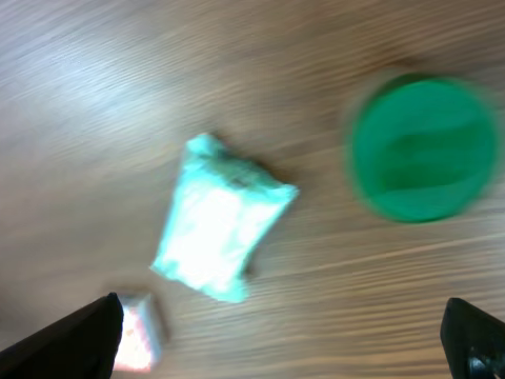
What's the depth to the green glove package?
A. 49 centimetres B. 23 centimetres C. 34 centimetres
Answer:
B
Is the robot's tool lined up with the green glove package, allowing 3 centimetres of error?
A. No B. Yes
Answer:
A
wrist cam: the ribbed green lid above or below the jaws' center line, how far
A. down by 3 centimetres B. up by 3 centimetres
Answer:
B
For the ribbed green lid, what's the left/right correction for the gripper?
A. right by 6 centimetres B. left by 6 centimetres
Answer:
A
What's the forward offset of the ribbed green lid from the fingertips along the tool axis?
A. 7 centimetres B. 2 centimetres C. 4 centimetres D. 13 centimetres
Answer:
A
